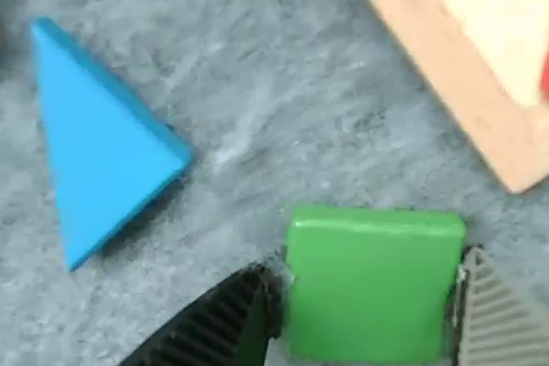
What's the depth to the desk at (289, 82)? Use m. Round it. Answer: Around 0.10 m
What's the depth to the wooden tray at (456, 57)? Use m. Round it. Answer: Around 0.09 m
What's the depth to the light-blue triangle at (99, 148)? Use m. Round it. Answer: Around 0.10 m
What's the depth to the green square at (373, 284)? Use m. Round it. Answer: Around 0.11 m
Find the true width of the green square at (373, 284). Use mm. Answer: Around 34 mm
